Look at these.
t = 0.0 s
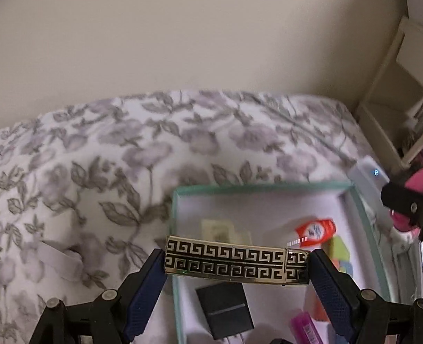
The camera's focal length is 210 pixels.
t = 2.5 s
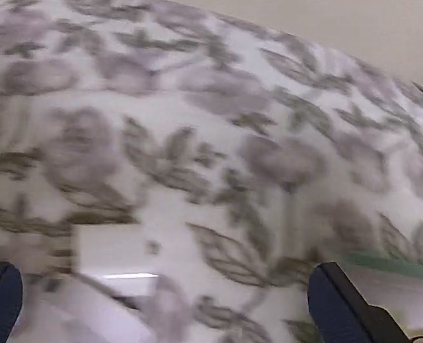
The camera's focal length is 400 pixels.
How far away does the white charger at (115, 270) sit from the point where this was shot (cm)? Somewhere near 20.5 cm.
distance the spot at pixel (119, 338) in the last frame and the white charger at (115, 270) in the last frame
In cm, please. 4.0 cm or so.
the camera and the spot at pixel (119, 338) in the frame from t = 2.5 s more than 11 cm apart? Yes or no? Yes.
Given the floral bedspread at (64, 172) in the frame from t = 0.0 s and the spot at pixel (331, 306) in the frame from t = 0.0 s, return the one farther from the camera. The floral bedspread at (64, 172) in the frame from t = 0.0 s is deeper.
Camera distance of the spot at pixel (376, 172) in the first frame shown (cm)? About 25.4 cm from the camera.
